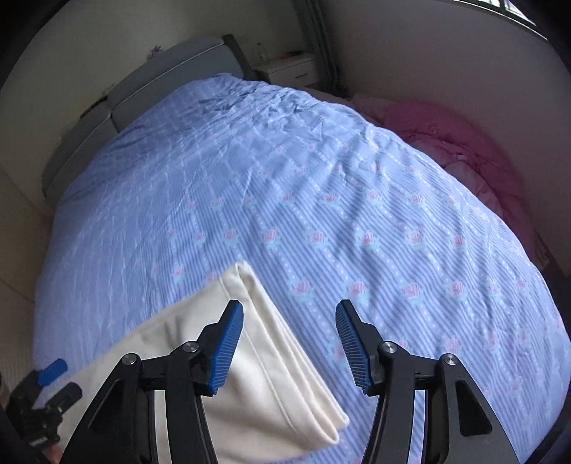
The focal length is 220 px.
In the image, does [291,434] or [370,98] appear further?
[370,98]

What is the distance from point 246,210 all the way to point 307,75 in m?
1.516

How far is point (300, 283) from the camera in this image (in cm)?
25.8

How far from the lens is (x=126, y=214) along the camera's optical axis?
46.8 centimetres

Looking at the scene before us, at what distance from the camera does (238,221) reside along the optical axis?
33.3cm

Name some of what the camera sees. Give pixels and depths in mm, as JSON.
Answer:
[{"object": "sheet", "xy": [357, 214], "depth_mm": 285}, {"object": "white nightstand", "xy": [293, 70], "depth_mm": 1190}, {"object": "grey headboard", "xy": [161, 82], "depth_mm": 898}, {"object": "pants", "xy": [257, 357], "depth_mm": 215}, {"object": "pink blanket", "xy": [464, 150], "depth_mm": 621}]

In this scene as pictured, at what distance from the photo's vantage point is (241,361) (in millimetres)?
211

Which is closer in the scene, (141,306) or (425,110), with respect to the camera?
(141,306)

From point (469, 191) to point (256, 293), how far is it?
14.76 inches

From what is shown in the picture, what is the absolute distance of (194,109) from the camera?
0.752 meters

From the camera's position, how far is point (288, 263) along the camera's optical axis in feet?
0.901

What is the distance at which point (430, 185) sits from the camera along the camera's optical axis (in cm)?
28.2

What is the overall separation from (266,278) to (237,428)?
19.1 cm

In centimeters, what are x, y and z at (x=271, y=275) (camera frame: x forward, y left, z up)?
(27.4, 1.9, -3.7)

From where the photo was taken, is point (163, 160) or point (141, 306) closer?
point (141, 306)

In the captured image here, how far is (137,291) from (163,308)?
0.098 metres

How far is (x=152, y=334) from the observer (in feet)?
0.862

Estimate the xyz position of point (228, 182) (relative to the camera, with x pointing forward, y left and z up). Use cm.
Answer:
(39.4, 11.0, 11.9)
